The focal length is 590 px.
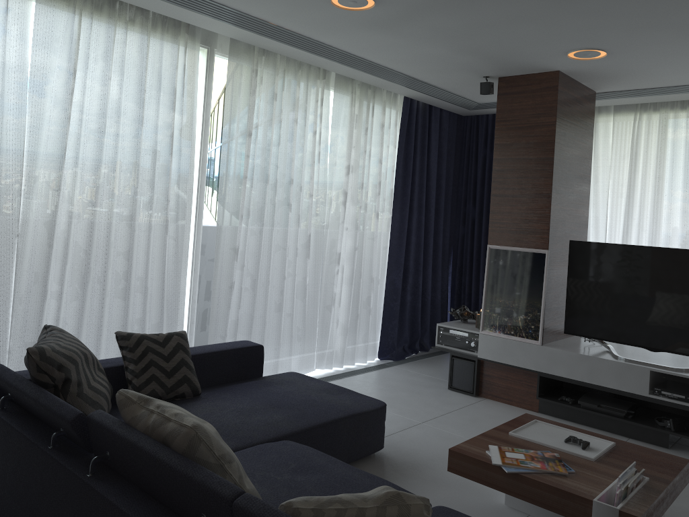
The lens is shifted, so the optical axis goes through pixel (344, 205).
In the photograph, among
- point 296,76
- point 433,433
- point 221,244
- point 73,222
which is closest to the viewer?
point 73,222

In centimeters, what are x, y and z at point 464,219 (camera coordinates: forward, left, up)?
(653, -132, -15)

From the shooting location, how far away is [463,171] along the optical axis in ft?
21.6

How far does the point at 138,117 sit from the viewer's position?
3758 mm

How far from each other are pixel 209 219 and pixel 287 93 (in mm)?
1175

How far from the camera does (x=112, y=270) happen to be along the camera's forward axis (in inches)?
148

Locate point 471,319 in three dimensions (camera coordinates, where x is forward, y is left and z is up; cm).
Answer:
(514, -110, -99)

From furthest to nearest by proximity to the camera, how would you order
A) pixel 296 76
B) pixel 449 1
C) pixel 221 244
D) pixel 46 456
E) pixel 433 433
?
pixel 296 76
pixel 221 244
pixel 433 433
pixel 449 1
pixel 46 456

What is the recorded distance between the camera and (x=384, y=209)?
5647 mm

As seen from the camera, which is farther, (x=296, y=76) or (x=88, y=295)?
(x=296, y=76)

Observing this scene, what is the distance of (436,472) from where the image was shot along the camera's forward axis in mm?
3217

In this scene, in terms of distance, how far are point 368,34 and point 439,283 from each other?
3226 millimetres

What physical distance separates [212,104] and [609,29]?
8.92 ft

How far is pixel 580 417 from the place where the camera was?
419cm

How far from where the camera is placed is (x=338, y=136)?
5.13m

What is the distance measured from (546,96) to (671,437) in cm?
249

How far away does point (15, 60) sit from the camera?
325 centimetres

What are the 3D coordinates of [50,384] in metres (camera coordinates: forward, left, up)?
(2.39, 1.18, -0.72)

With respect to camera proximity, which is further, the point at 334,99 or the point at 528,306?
the point at 334,99

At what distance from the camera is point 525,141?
459 centimetres

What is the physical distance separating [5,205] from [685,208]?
16.9 feet

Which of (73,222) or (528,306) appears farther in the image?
(528,306)

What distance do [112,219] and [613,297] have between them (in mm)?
3452
